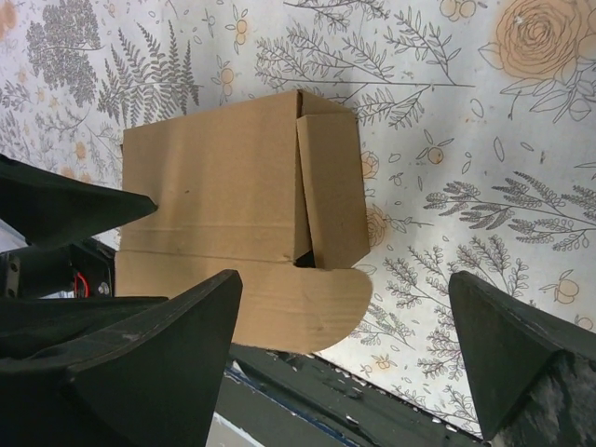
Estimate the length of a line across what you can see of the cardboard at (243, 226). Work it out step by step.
Actual size ~ 13.7 cm
Edge pixels: (243, 102), (243, 344)
Apparent size = 344 - 102 = 242 px
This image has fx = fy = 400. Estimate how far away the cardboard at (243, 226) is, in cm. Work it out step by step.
Depth = focal length * actual size / apparent size = 400 * 13.7 / 242 = 22.6 cm
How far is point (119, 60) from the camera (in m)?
0.367
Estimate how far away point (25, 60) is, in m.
0.464
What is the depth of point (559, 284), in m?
0.210
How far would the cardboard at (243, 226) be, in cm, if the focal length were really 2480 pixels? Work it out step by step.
Depth = focal length * actual size / apparent size = 2480 * 13.7 / 242 = 140.4 cm
